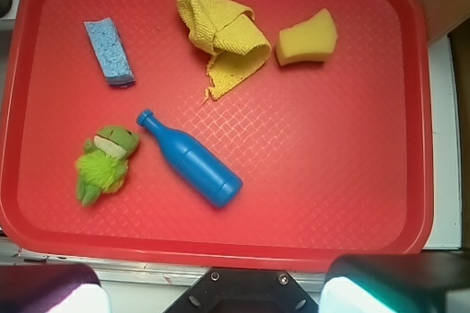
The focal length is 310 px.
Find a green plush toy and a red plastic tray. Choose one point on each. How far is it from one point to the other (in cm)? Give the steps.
Green plush toy: pixel (106, 164), depth ~ 27.6 cm
Red plastic tray: pixel (335, 216), depth ~ 29.6 cm
Gap across the image ~ 22.5 cm
Depth gap = 29.6 - 27.6 = 2.0 cm
Total distance = sqrt(gap across the image**2 + depth gap**2) = sqrt(22.5**2 + 2.0**2) = 22.6 cm
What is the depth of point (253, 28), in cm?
28.1
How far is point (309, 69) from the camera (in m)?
0.308
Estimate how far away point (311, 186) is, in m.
0.299
